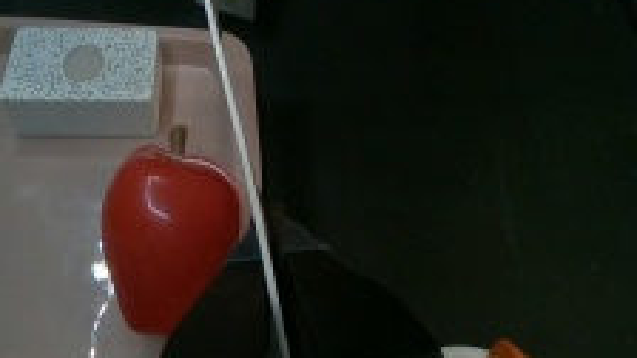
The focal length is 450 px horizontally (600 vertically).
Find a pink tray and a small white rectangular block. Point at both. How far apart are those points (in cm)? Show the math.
Pink tray: at (12, 296), depth ≈ 20.1 cm
Small white rectangular block: at (58, 83), depth ≈ 22.0 cm
Difference across the image ≈ 7.7 cm
Depth difference = 22.0 − 20.1 = 1.9 cm
Total distance = √(difference across the image² + depth difference²) = √(7.7² + 1.9²) = 7.9 cm
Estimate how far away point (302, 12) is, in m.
0.280
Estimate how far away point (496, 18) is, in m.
0.289
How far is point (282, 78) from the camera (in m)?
0.259
